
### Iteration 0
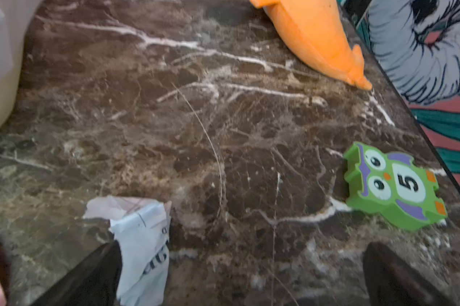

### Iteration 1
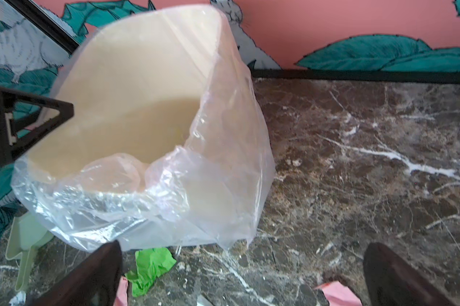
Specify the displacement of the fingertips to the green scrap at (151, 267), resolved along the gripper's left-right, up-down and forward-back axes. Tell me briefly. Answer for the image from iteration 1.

It's 0.145m left, 0.304m down and 0.198m forward.


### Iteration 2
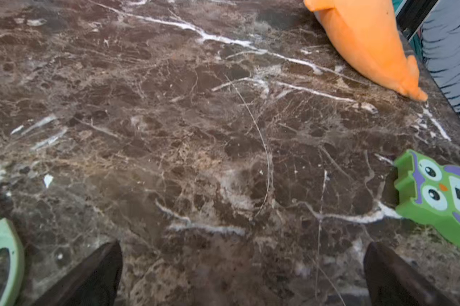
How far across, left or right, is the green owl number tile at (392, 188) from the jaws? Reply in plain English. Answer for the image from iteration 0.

0.115m right to line up with the green owl number tile at (392, 188).

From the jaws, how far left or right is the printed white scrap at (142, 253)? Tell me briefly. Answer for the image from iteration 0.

Roughly 0.052m left.

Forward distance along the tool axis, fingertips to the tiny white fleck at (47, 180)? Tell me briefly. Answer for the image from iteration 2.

0.063m along the approach axis.

